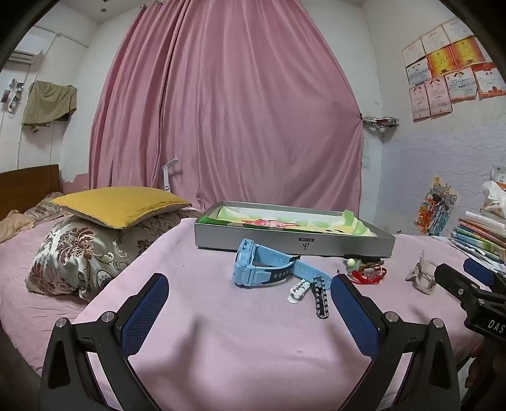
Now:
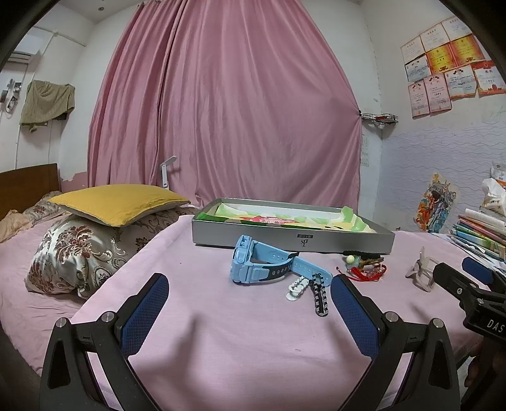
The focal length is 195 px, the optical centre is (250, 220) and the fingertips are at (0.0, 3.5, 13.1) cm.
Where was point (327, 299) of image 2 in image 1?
[328, 302]
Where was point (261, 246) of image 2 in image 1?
[263, 249]
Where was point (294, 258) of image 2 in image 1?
[296, 261]
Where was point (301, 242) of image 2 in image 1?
[303, 245]
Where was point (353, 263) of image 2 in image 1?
[354, 267]
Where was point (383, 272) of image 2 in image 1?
[383, 275]
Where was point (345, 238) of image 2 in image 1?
[346, 242]
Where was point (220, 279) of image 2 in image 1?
[223, 281]
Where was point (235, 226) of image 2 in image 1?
[237, 230]
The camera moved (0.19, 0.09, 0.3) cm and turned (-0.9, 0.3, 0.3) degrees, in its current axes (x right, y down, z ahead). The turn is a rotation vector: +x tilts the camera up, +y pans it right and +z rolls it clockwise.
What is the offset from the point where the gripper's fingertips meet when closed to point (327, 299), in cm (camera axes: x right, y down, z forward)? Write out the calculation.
Match in image 1: (328, 302)
Lens distortion: too large to triangulate
Depth by eye ≈ 17.3 cm
Right of the camera ≈ 7.8 cm
Down from the camera ≈ 7.9 cm
Offset = (right, down, depth) − fingertips = (7.8, 7.9, 17.3) − (0.0, 3.5, 13.1) = (7.8, 4.4, 4.2) cm
Between the fingers? no
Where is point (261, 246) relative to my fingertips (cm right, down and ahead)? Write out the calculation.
Match in image 1: (263, 249)
Lens distortion: small
With the camera's turn undone = (263, 249) rotated by (0.9, -0.3, -0.3) degrees = (262, 246)
Disparity in x = 262 − 261 = 1 px, too small to triangulate
Depth by eye ≈ 22.9 cm
Right of the camera = (x − centre x) × depth / focal length = (261 − 250) × 22.9 / 195 = 1.3 cm
Down from the camera = (y − centre y) × depth / focal length = (246 − 220) × 22.9 / 195 = 3.1 cm
Offset = (right, down, depth) − fingertips = (1.3, 3.1, 22.9) − (0.0, 3.5, 13.1) = (1.3, -0.4, 9.8) cm
Between the fingers? no
